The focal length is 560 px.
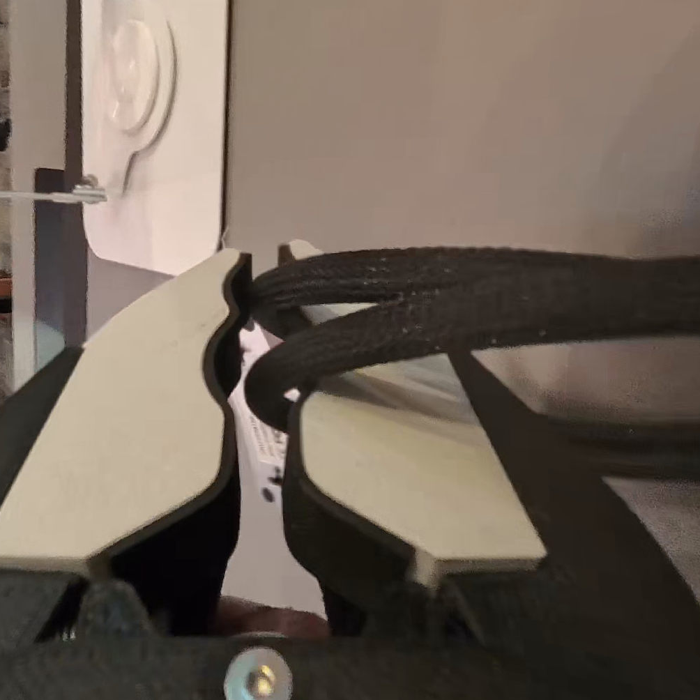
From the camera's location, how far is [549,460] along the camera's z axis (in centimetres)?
8.1

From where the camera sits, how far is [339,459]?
0.077m

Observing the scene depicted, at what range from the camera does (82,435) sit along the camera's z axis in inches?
2.91

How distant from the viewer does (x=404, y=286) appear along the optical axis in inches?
2.98

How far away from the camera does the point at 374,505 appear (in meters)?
0.072

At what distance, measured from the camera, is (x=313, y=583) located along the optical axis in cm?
27.3

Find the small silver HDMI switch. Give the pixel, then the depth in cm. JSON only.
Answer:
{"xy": [257, 445], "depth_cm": 28.5}

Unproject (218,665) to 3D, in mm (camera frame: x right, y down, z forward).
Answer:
(-13, 28, 52)

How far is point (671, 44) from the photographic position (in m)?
0.150

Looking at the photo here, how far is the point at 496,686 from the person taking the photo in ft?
0.179
